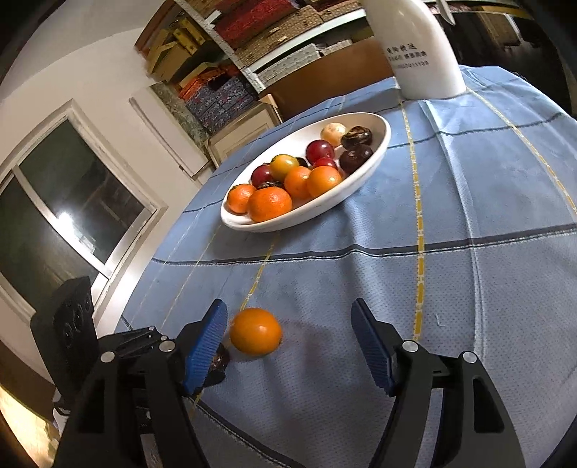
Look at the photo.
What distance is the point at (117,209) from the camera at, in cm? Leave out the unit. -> 130.0
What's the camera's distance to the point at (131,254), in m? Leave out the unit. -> 1.101
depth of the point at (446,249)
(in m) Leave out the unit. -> 0.128
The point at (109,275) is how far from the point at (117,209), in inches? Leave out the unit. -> 23.1
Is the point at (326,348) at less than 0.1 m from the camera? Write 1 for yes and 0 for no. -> 0
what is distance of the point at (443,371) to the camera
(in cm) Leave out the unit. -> 6.0
